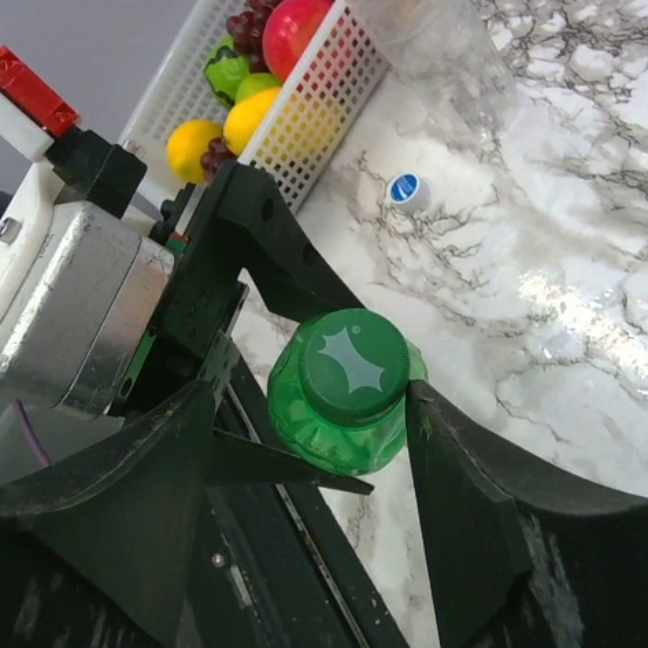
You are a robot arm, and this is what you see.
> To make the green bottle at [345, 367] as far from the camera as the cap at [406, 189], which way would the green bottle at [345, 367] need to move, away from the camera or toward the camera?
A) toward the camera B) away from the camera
B) away from the camera
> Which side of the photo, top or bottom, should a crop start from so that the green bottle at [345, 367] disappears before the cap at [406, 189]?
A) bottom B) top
A) bottom
